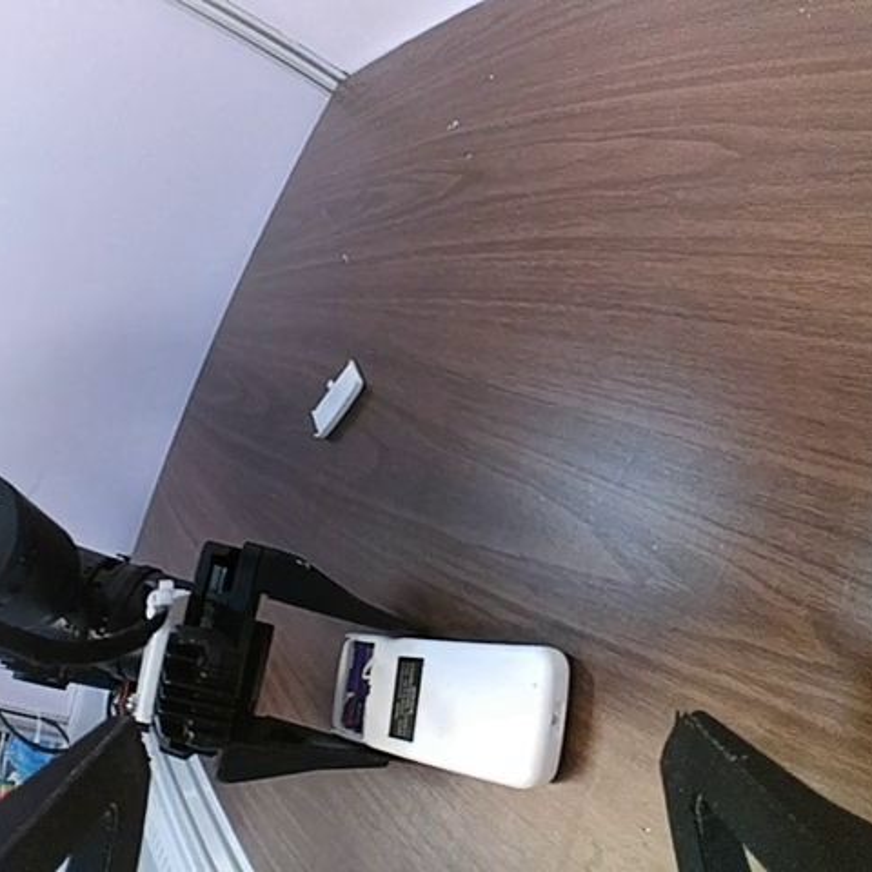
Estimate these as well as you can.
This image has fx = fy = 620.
Relative to the camera, the dark label sits at a depth of 24.9 centimeters.
